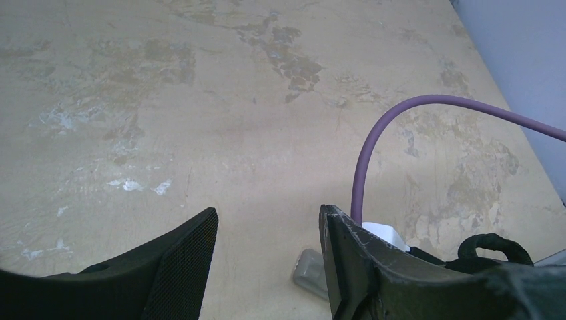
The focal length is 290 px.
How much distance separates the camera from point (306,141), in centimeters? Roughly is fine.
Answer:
46 centimeters.
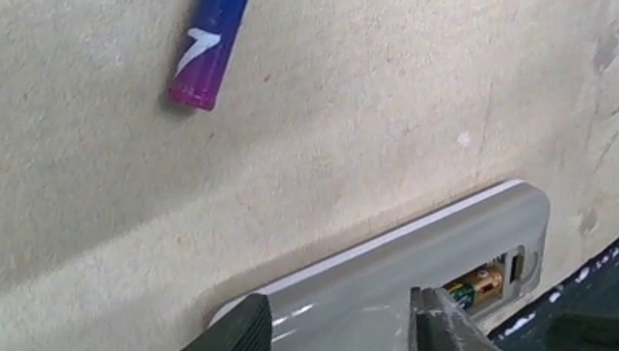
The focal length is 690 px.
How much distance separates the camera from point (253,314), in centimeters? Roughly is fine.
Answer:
13 centimeters.
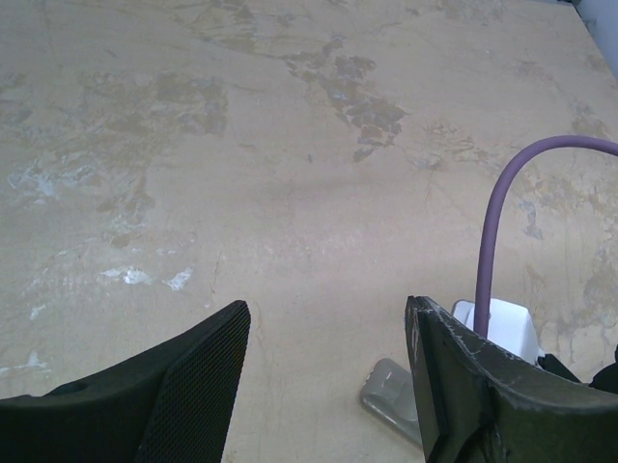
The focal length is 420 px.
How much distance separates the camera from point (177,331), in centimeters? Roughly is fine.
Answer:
37 centimeters.
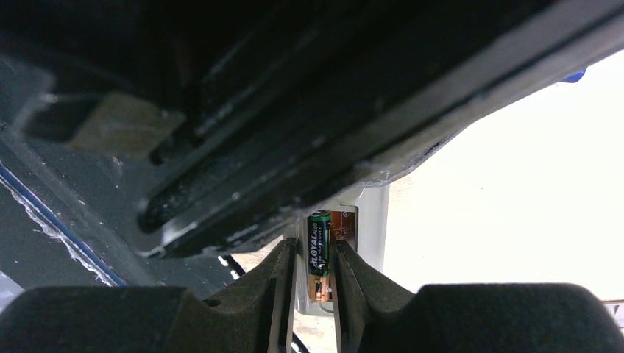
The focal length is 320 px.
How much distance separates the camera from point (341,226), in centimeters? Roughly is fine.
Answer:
14 centimeters.
